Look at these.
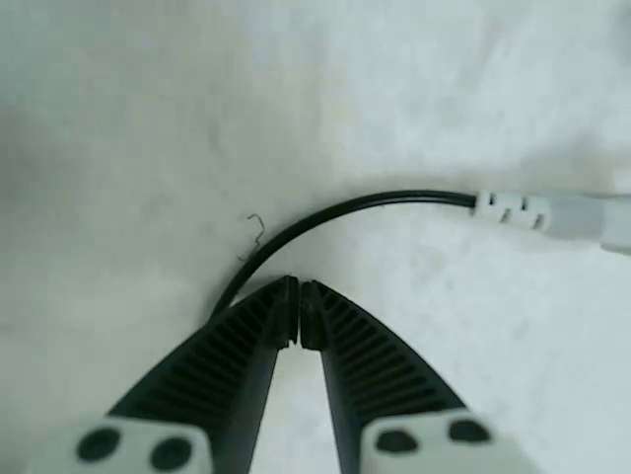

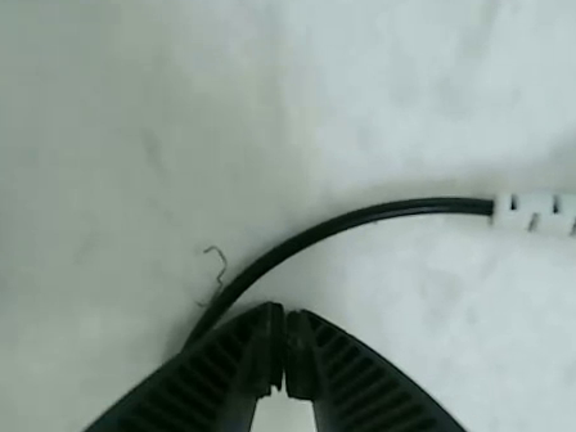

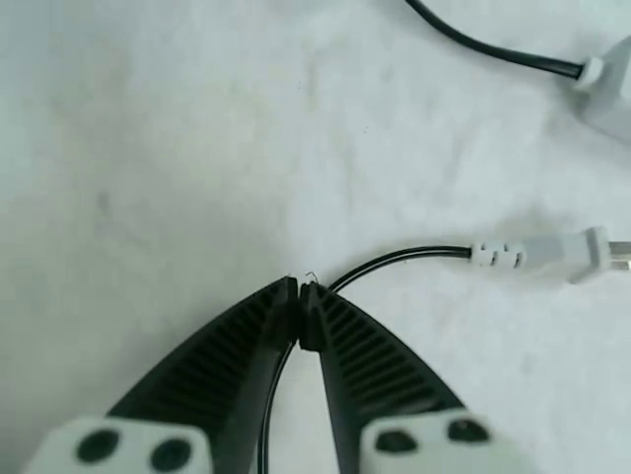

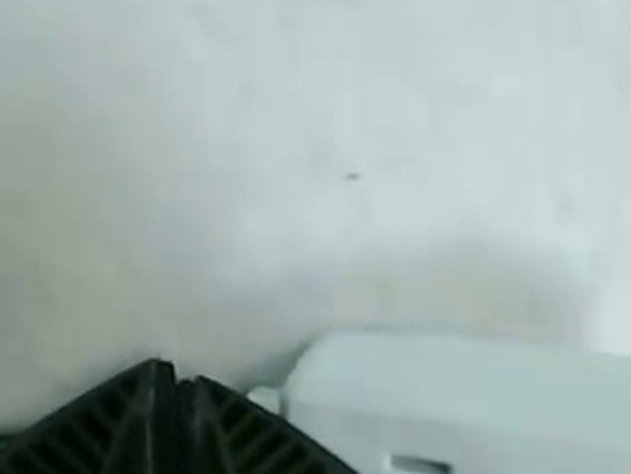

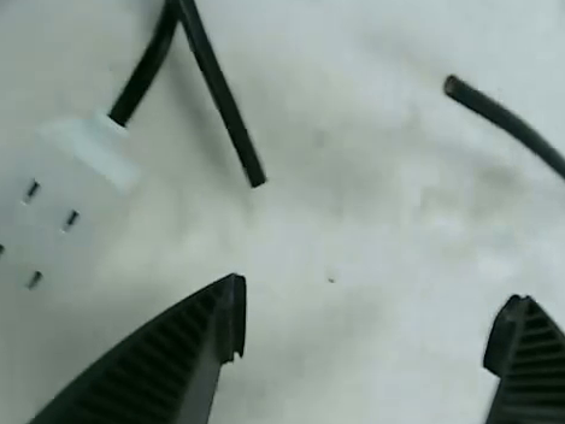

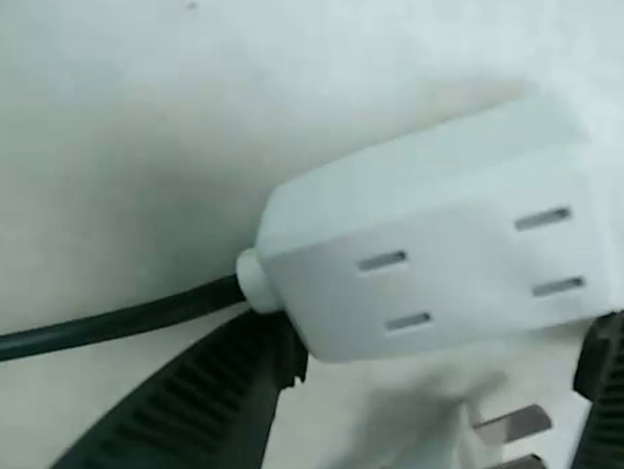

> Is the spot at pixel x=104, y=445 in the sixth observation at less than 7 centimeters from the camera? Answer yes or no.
No
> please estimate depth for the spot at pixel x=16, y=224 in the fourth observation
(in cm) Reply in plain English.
The depth is 11.5 centimeters.
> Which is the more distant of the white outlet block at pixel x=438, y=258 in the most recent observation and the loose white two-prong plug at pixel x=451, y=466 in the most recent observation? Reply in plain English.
That's the loose white two-prong plug.
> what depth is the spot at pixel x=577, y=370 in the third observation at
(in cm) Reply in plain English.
15.5 centimeters.
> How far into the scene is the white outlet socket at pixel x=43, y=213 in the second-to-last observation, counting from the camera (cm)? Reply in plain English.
Around 16.6 centimeters.
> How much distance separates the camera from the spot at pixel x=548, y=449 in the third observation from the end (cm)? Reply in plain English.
I'd say 11.4 centimeters.
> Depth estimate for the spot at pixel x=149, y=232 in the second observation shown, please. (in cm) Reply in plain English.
I'd estimate 12.1 centimeters.
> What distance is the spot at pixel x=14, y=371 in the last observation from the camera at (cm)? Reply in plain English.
The depth is 13.3 centimeters.
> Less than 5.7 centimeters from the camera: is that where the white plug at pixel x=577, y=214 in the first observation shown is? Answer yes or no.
No
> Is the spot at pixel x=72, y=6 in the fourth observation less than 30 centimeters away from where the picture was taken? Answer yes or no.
Yes
